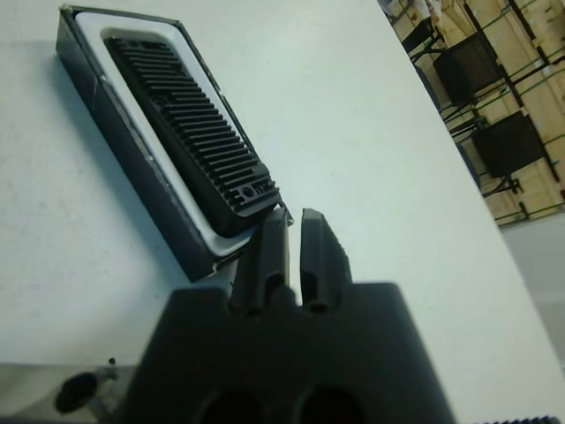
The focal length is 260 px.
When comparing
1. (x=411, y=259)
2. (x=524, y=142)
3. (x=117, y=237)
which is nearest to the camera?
(x=117, y=237)

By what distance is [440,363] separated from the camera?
211mm

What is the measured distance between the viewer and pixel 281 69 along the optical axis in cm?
20.1

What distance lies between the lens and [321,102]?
0.740 feet

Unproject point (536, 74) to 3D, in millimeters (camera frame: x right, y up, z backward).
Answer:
(1925, 1197, -1983)

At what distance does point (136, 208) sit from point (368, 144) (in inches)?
8.71

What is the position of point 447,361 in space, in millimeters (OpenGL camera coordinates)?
(131, -113, -218)

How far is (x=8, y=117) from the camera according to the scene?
83 millimetres

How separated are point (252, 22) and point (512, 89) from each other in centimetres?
281.1

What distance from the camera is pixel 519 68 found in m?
2.19

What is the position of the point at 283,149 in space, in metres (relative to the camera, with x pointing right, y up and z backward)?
(-0.005, 0.050, -0.171)

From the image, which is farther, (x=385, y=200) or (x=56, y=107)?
(x=385, y=200)

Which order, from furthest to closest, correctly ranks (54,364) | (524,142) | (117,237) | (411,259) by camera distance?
(524,142), (411,259), (117,237), (54,364)

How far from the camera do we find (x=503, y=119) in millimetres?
2037

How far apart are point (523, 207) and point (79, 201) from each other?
3009 mm

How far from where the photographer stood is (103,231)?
0.09 meters

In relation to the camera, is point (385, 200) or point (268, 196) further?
point (385, 200)

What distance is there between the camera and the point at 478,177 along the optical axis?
2296 millimetres

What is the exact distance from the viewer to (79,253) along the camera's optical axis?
85mm

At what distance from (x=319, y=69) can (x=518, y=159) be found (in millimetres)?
2561

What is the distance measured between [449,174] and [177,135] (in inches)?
17.14

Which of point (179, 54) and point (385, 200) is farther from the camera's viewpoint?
point (385, 200)

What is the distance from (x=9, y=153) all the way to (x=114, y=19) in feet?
0.20
